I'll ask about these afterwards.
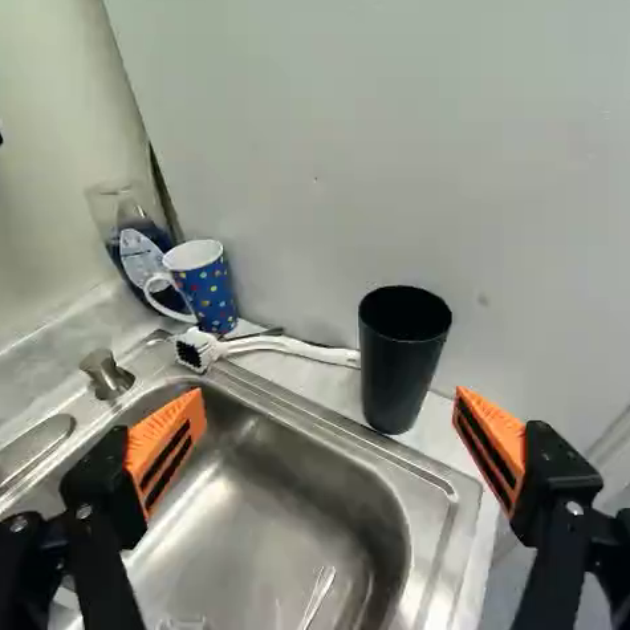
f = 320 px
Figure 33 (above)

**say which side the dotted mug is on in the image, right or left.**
Left.

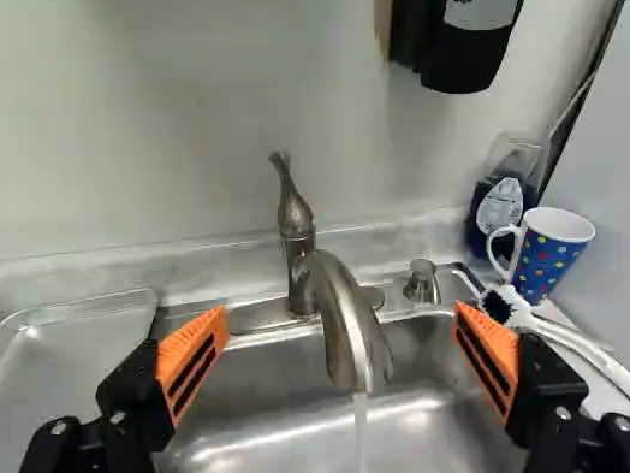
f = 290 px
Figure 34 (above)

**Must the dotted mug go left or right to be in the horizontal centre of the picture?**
Left.

